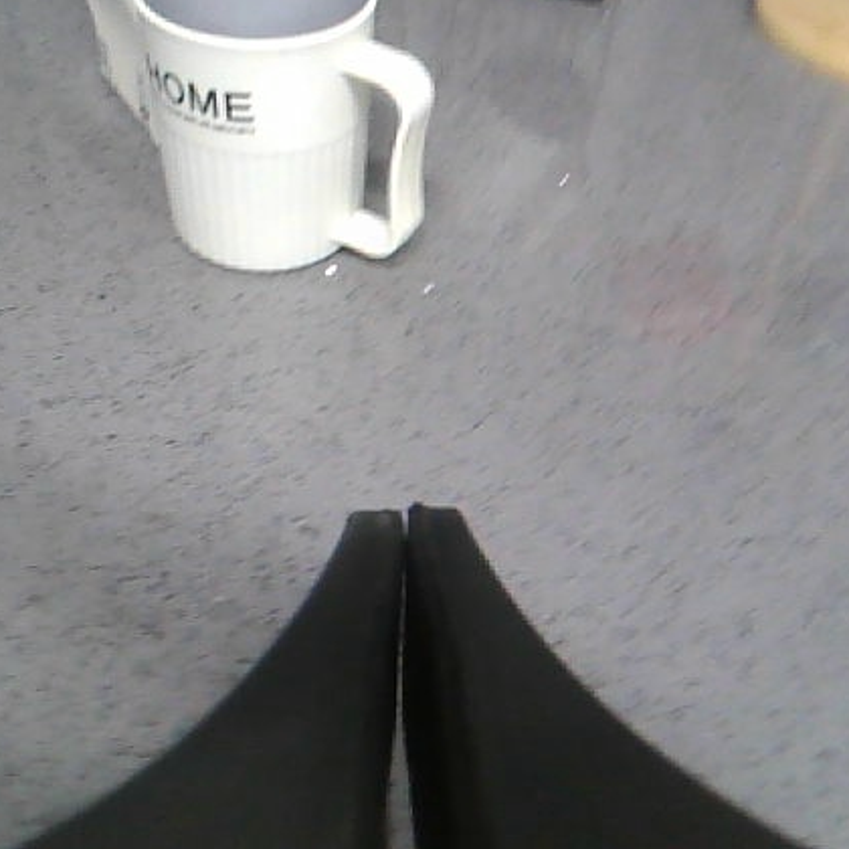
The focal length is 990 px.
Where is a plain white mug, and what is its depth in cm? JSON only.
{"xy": [267, 57], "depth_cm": 31.4}
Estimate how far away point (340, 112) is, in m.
0.34
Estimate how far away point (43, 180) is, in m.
0.41
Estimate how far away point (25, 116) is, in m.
0.44
